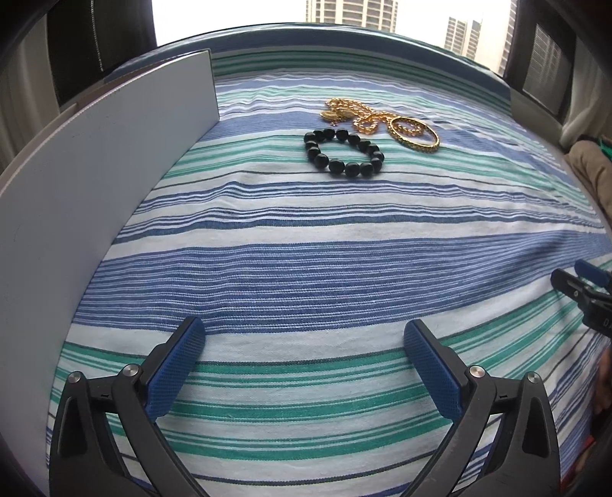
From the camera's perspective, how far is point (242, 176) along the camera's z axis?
0.627 ft

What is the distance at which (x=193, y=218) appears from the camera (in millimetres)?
163

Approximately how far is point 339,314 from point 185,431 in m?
0.11

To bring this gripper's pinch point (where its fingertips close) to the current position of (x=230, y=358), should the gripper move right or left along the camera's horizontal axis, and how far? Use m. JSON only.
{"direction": "left", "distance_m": 0.037}

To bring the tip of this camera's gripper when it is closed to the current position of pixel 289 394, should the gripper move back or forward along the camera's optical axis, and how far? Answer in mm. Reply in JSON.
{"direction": "back", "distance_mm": 30}

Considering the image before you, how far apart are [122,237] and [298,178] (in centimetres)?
15.7

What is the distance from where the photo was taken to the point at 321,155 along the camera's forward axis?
196 millimetres

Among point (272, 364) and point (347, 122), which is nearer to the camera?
point (272, 364)

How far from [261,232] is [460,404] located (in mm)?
145

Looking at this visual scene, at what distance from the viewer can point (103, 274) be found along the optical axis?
0.13 meters

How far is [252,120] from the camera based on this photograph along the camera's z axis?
26.3cm

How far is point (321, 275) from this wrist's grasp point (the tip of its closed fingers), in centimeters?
2.6

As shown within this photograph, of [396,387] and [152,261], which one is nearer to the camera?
[396,387]

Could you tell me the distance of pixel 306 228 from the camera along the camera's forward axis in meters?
0.16

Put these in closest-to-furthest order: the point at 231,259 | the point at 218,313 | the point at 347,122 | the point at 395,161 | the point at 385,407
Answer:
1. the point at 385,407
2. the point at 218,313
3. the point at 231,259
4. the point at 395,161
5. the point at 347,122

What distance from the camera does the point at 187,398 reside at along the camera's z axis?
0.09m

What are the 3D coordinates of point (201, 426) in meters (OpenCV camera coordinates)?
(-0.051, 0.086, 0.087)

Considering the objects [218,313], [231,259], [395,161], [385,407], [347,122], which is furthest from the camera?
[347,122]

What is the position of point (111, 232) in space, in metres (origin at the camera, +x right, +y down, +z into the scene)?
(-0.158, -0.018, 0.147)

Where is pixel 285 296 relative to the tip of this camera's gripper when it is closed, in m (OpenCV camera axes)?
(-0.010, -0.011, 0.000)

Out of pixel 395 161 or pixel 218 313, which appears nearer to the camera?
pixel 218 313

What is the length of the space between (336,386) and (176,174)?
0.22 meters

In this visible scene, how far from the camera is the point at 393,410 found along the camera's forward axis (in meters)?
0.09

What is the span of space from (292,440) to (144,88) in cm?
26.8

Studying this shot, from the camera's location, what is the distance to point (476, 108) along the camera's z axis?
0.42m

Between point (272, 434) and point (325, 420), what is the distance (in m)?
0.03

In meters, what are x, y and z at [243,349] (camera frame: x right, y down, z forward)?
(-0.031, 0.049, 0.112)
